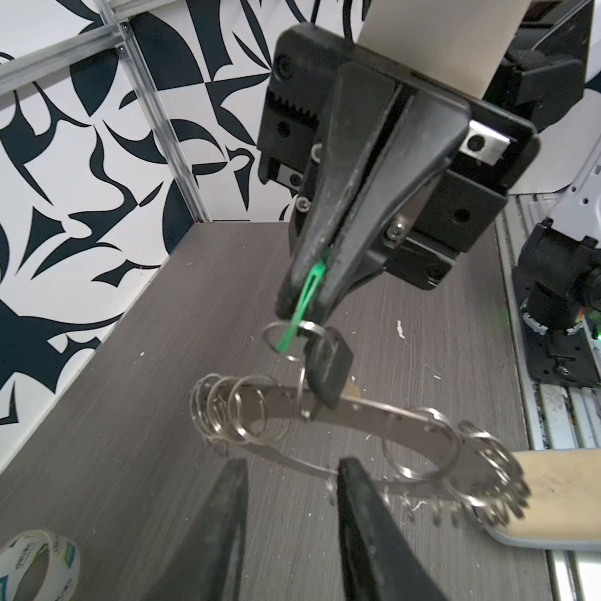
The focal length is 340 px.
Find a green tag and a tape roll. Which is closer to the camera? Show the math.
Green tag: at (316, 274), depth ≈ 7.9 cm
Tape roll: at (32, 543), depth ≈ 40.1 cm
Depths: 7.9 < 40.1
Answer: green tag
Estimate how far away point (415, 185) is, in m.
0.09
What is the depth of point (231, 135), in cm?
78.8
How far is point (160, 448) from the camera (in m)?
0.48
